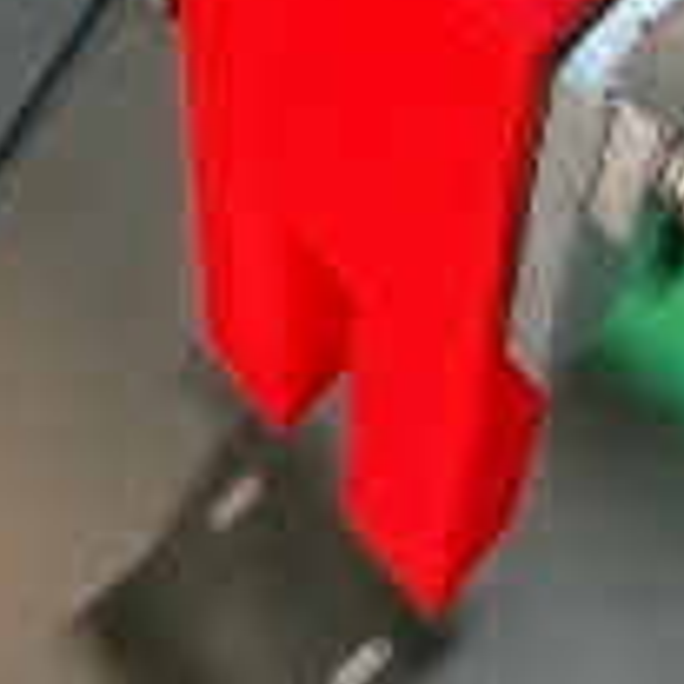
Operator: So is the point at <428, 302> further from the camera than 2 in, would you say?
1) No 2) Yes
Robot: 2) Yes
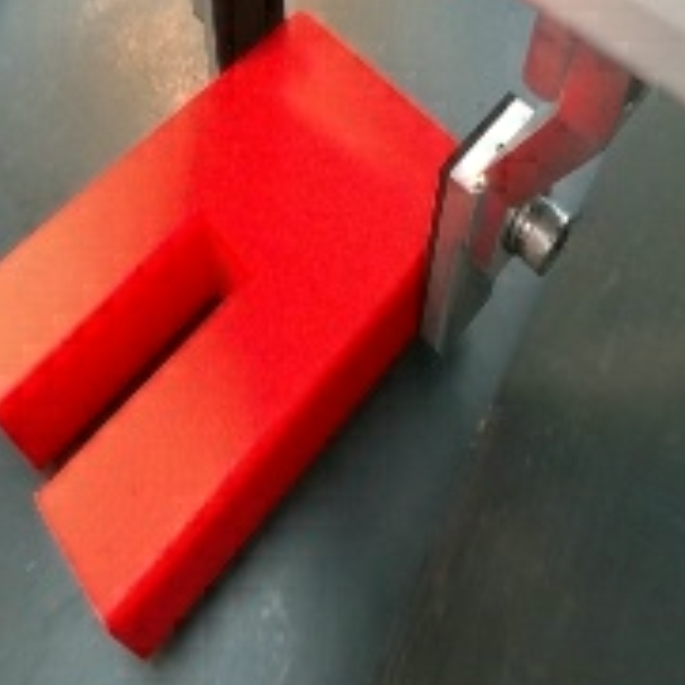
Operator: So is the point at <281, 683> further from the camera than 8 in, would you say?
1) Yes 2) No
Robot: 2) No
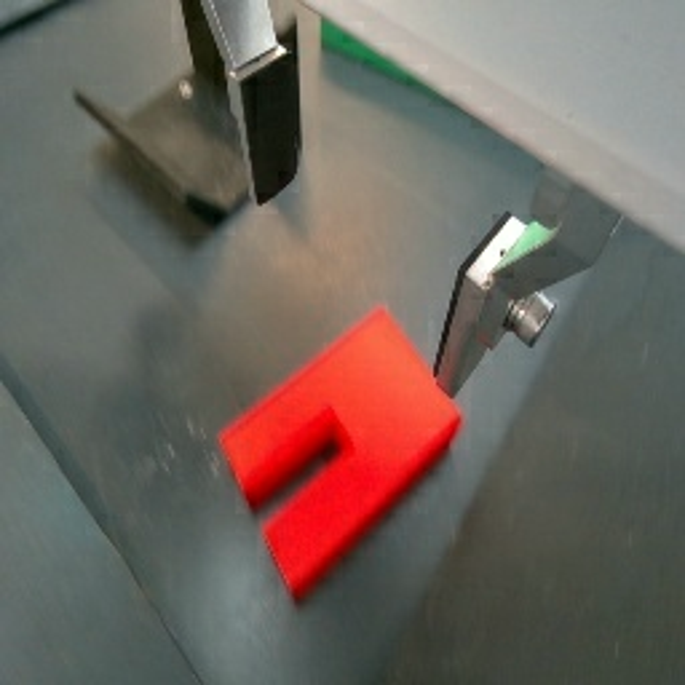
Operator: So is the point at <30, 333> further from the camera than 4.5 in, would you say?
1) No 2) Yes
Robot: 2) Yes
